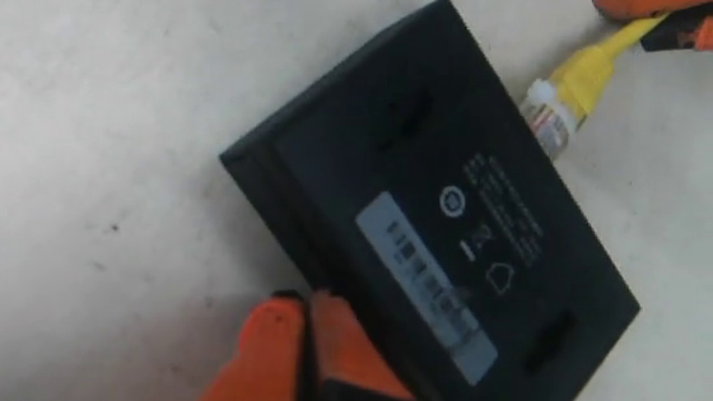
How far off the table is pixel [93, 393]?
0 mm.
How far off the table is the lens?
117 mm.
